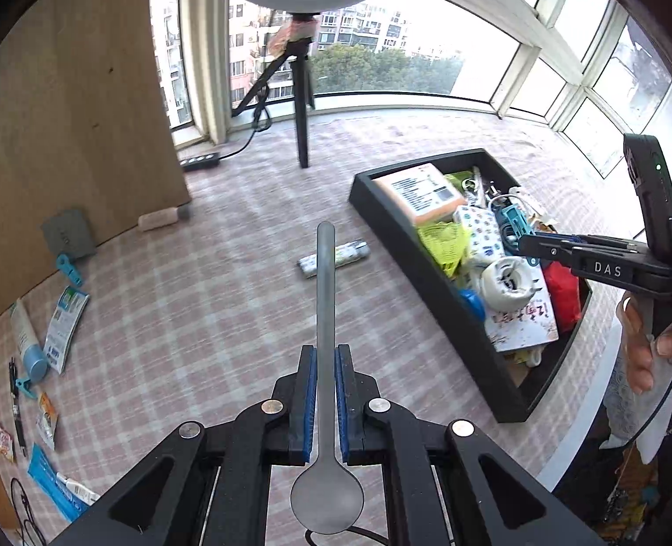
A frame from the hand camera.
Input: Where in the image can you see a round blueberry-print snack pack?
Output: I can't answer that: there isn't a round blueberry-print snack pack in the photo.
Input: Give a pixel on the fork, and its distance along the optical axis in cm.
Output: I don't see the fork anywhere in the frame.
Input: Find the black tray. Give the pixel, then the depth in cm.
Output: (423,279), 28.5 cm
Input: Which of these two is further from the camera: the surface at (499,413), the surface at (204,440)?
Output: the surface at (499,413)
